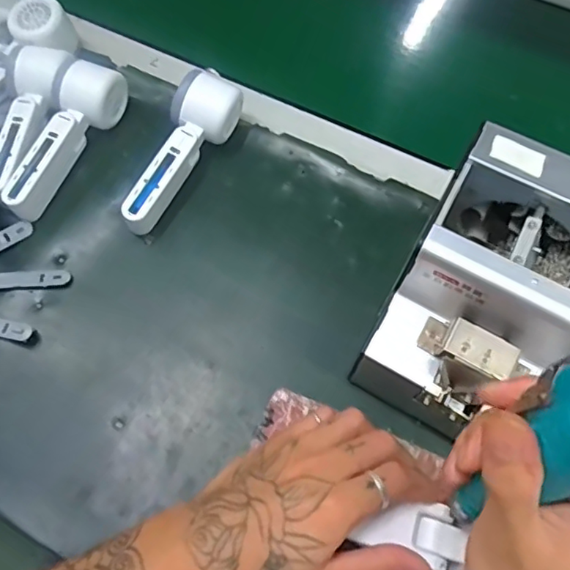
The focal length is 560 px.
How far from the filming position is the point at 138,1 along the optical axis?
1.157m

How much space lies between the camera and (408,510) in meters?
0.369

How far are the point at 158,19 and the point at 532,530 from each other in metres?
1.263

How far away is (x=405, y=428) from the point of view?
456mm

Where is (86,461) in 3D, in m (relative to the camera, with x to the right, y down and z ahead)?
(-0.150, 0.132, 0.434)

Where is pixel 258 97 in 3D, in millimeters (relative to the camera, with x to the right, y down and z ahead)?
(-27, -194, 559)

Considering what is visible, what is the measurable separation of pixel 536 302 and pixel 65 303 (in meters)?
0.369

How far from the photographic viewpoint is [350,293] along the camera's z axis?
0.494 metres

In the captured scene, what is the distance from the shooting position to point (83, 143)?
53.0cm

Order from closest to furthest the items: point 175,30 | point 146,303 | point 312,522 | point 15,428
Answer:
1. point 312,522
2. point 15,428
3. point 146,303
4. point 175,30

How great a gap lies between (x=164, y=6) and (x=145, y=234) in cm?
91.6

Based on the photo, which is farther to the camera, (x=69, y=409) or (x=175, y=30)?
(x=175, y=30)

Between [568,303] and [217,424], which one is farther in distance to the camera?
[217,424]

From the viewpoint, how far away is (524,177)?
37.7 centimetres

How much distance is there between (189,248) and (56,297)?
122 mm

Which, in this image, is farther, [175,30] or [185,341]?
[175,30]

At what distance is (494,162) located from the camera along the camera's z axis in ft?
1.244

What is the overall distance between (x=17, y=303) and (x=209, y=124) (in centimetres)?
23.1

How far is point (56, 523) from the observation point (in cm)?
42.0

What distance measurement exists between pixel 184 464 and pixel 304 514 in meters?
0.140

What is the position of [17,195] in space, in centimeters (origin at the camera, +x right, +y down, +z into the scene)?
(-23.6, -8.0, 48.1)

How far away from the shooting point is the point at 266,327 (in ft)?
1.587

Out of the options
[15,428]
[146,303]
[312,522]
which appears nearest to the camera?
[312,522]
